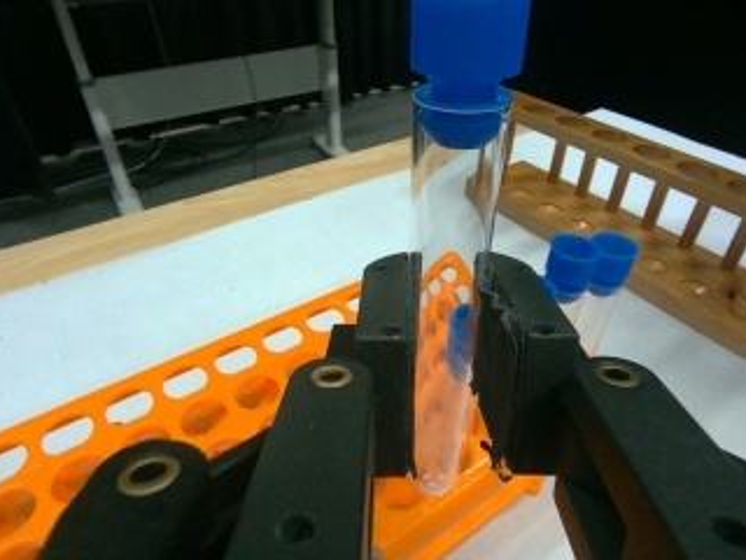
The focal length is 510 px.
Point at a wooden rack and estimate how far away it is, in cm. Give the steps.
Pixel: (728, 299)
Endpoints: (632, 291), (684, 154)
Apparent size = √((684 − 632)² + (291 − 154)²) = 147 px
True size ≈ 9.1 cm
Depth = focal length × true size ÷ apparent size = 510 × 9.1 ÷ 147 = 31.6 cm
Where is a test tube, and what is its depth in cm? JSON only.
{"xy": [616, 248], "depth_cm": 17.4}
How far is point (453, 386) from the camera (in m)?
0.091
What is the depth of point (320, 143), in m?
1.961
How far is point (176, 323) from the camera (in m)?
0.309
